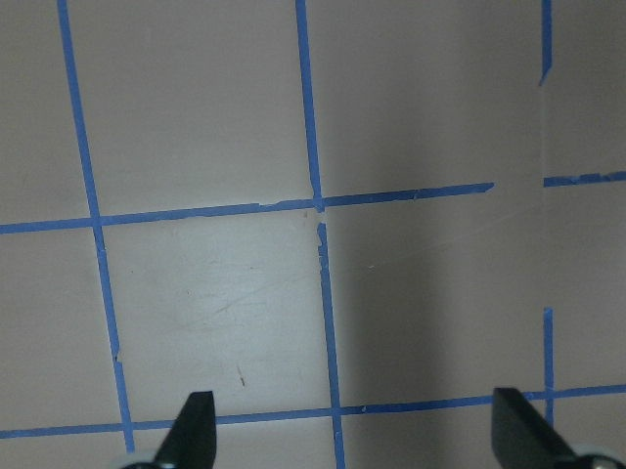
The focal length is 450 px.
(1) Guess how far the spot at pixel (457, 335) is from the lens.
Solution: 49.9 cm.
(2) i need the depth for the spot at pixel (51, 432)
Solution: 52.2 cm.
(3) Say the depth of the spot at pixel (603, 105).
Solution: 46.0 cm.
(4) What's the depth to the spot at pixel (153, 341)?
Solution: 50.4 cm.
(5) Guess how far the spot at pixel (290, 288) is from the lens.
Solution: 49.4 cm.
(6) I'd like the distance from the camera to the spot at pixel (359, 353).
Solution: 50.4 cm.
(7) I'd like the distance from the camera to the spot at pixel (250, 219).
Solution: 48.3 cm.
